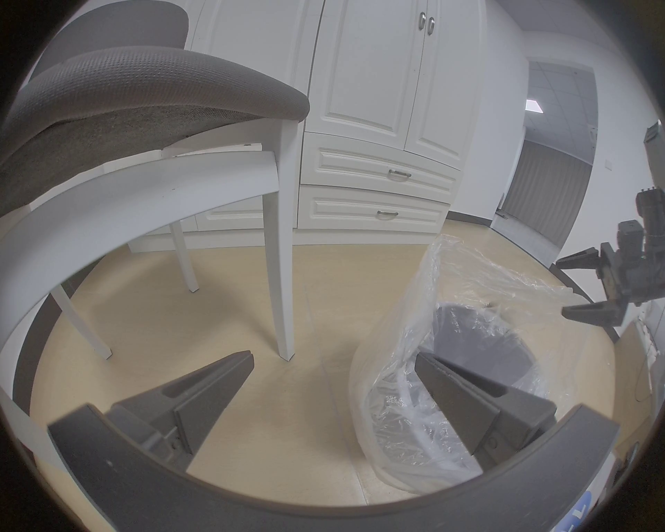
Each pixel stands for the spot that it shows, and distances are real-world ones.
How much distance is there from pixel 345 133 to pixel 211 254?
681 mm

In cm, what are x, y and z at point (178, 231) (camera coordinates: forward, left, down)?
(36.2, 38.9, -8.9)

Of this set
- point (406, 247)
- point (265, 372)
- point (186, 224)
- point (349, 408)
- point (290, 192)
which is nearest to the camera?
point (290, 192)

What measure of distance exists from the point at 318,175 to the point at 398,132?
1.172 ft

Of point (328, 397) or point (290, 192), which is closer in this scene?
point (290, 192)

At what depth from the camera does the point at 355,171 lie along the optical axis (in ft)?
2.040

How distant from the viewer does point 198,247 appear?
2.111 ft

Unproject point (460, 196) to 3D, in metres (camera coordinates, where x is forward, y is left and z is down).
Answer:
(1.483, -1.271, -0.699)

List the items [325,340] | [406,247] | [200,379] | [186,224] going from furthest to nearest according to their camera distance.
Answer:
[406,247]
[186,224]
[325,340]
[200,379]

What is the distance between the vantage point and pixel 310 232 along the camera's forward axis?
0.754 metres

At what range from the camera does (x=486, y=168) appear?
1339 millimetres

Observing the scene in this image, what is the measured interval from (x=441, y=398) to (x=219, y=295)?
1.862ft

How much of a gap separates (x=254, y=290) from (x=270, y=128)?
18.44 inches

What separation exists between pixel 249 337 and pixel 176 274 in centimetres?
40.0

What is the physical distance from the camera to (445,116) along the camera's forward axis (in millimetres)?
546

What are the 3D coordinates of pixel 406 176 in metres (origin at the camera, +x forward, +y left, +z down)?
(0.675, -0.310, -0.380)

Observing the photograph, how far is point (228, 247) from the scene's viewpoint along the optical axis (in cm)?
68.5

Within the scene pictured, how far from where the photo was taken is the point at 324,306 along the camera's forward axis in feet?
1.675

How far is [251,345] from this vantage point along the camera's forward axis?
37.5 cm

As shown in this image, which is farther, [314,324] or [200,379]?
[314,324]

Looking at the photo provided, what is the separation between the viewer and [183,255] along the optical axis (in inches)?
15.65

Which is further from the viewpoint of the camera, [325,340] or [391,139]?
[391,139]

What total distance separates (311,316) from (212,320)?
10.49 inches
